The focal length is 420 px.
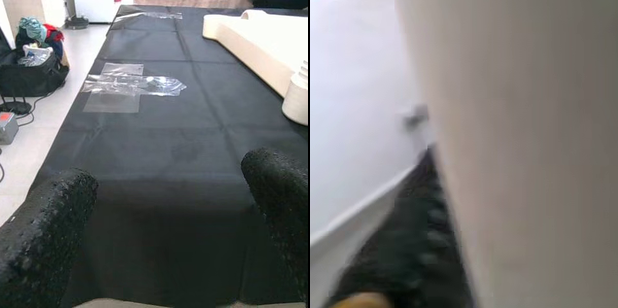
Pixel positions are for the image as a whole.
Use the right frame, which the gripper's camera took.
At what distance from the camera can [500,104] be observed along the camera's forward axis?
0.146ft

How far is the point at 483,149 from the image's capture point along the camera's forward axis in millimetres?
47

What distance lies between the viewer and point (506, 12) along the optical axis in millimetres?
48

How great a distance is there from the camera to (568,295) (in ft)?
0.212

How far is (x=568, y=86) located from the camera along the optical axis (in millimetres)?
39

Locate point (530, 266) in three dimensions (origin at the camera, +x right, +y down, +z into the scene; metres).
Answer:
(0.008, 0.014, 0.053)

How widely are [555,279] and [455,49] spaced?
3.3 centimetres

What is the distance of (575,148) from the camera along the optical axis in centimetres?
4.0

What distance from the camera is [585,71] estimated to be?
0.130ft

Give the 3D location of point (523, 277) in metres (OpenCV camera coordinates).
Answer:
(0.008, 0.016, 0.054)

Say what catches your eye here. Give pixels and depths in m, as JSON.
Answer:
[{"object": "leg", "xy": [609, 139], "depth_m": 0.039}]

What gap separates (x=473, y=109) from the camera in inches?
1.83

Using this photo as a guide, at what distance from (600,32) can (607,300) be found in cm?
4.6

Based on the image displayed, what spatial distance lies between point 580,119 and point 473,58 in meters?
0.015
